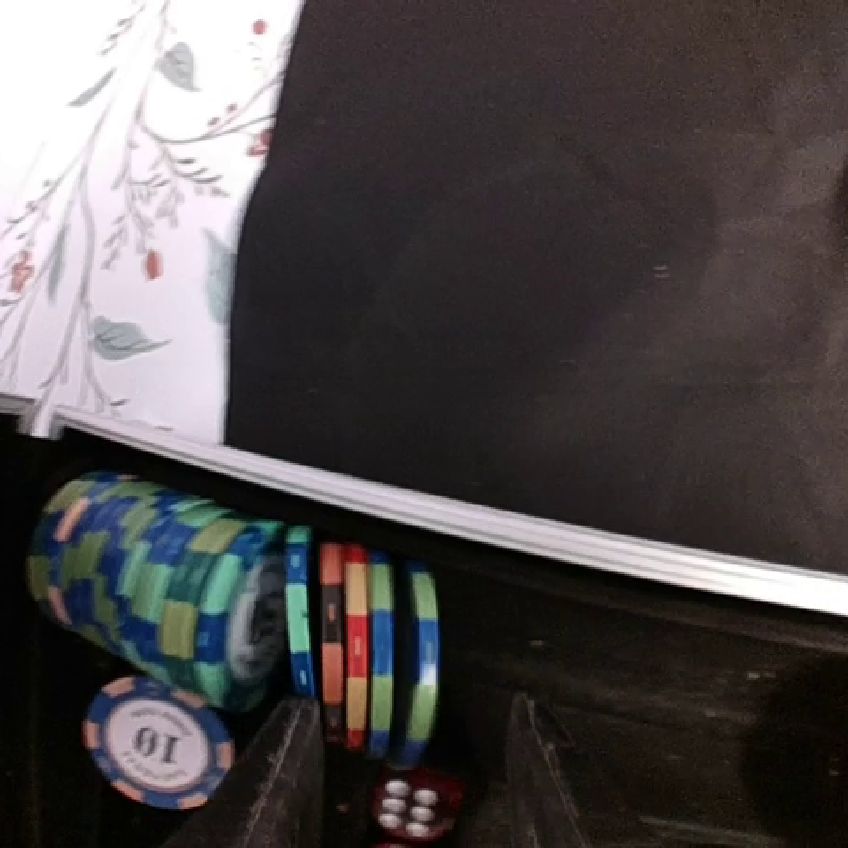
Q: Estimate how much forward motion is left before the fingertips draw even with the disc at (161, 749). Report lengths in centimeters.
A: 1.4 centimetres.
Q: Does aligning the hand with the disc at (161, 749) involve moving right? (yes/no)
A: No.
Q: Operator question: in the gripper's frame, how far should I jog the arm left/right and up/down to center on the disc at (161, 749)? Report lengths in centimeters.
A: 6.3 centimetres left, 4.1 centimetres down.
